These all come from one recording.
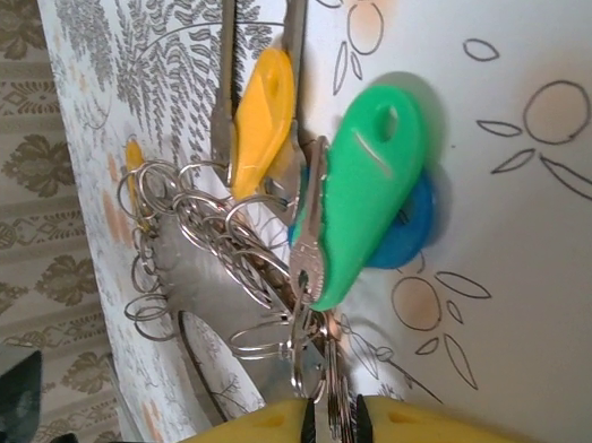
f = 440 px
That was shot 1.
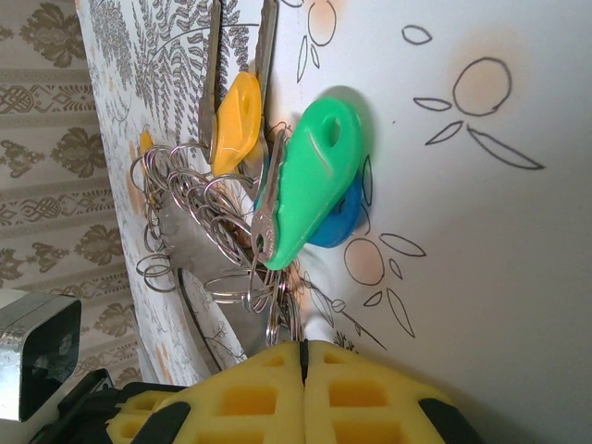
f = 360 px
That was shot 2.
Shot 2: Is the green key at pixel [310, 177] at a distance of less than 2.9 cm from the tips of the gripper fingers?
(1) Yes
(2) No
(2) No
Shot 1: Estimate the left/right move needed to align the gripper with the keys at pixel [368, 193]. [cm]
right: 0.6 cm
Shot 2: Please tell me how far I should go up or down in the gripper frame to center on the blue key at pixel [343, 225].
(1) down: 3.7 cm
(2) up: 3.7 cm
(2) up: 3.7 cm
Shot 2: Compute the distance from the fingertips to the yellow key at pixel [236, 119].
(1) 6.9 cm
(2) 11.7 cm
(1) 6.9 cm
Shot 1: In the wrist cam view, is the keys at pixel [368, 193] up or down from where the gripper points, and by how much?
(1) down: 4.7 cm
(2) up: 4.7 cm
(2) up: 4.7 cm
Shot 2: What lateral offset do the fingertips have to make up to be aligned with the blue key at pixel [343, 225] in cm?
right: 0.9 cm
